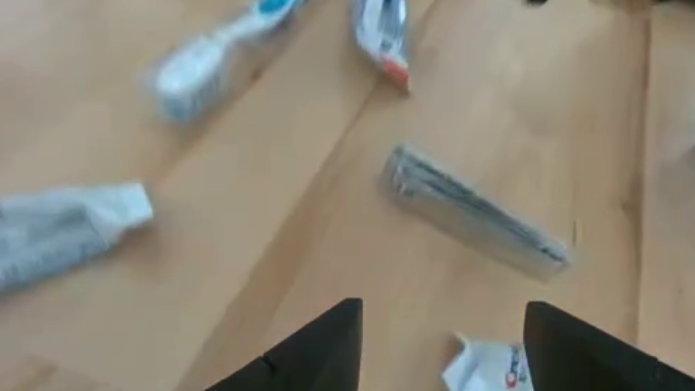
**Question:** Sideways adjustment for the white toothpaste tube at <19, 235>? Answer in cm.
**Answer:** 12.2 centimeters left or so.

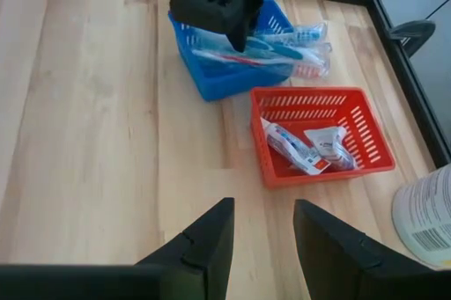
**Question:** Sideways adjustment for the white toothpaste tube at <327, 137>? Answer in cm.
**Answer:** 7.8 centimeters right or so.

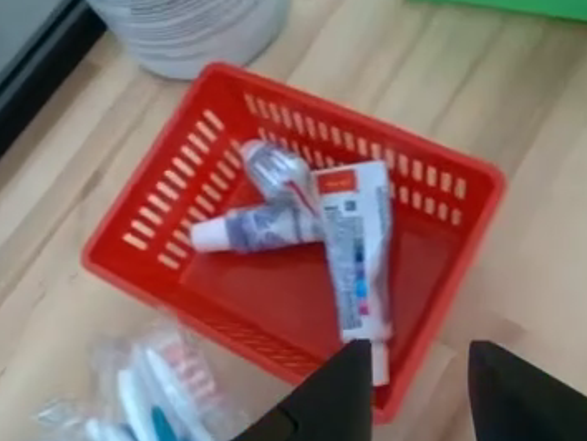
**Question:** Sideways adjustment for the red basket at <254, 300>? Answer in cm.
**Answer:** 7.0 centimeters left or so.

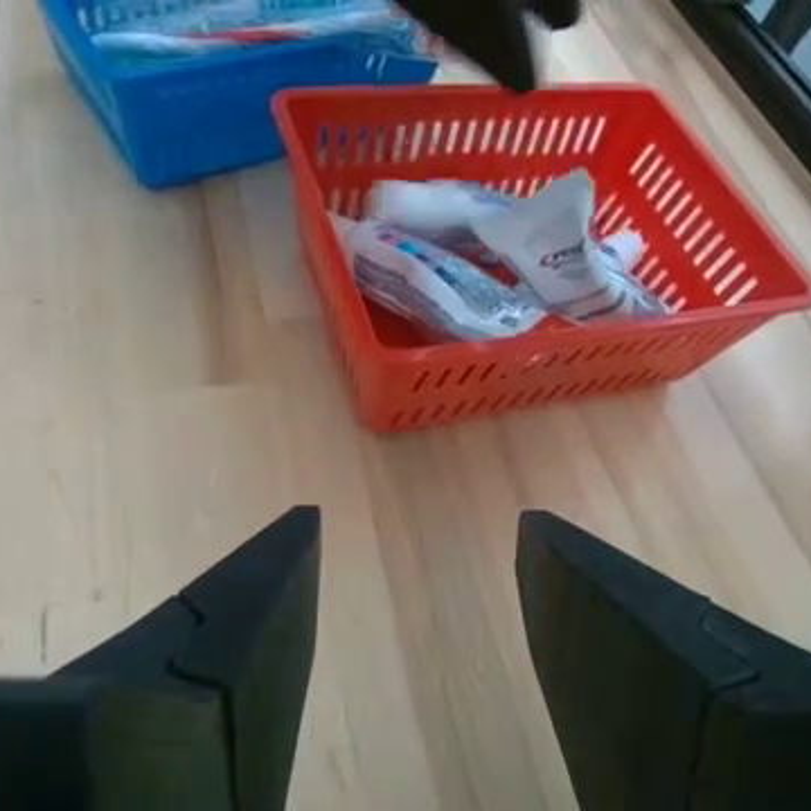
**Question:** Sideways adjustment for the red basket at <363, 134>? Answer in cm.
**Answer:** 1.1 centimeters left or so.

